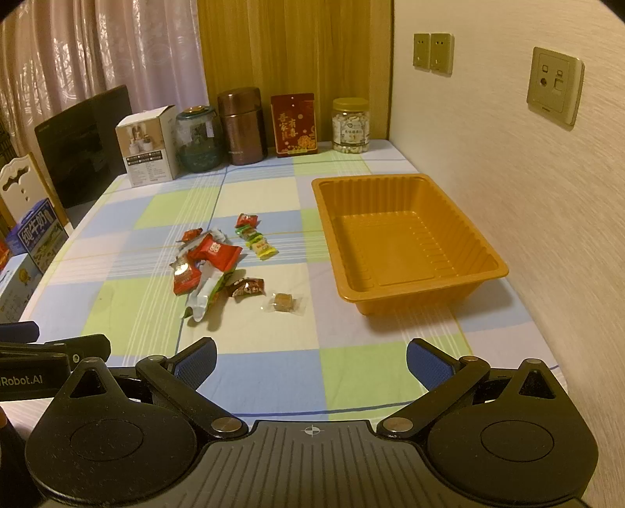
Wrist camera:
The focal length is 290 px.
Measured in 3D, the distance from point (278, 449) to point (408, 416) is 3.1 centimeters.
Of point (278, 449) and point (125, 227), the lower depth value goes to point (278, 449).
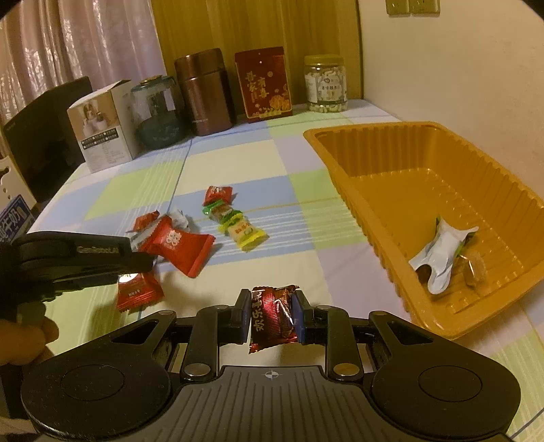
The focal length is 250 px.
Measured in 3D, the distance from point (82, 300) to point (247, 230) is 20.7 centimeters.
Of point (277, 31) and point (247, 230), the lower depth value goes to point (247, 230).
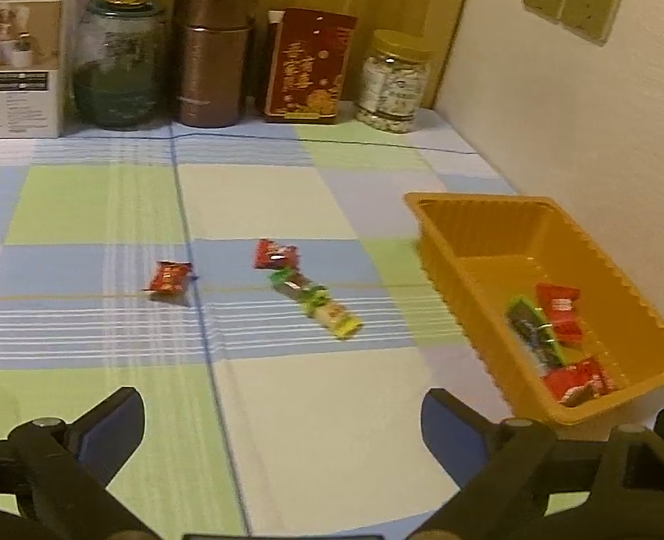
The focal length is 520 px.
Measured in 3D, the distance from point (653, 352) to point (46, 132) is 71.7 centimeters.
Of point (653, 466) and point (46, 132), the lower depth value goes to point (653, 466).
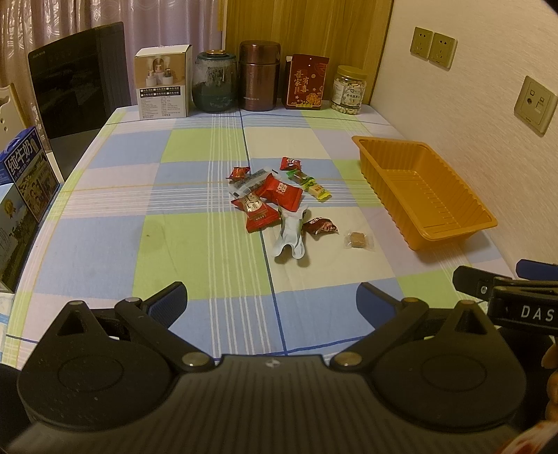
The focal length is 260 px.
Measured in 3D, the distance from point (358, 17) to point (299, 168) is 57.0 centimeters.
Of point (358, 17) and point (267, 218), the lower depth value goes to point (267, 218).
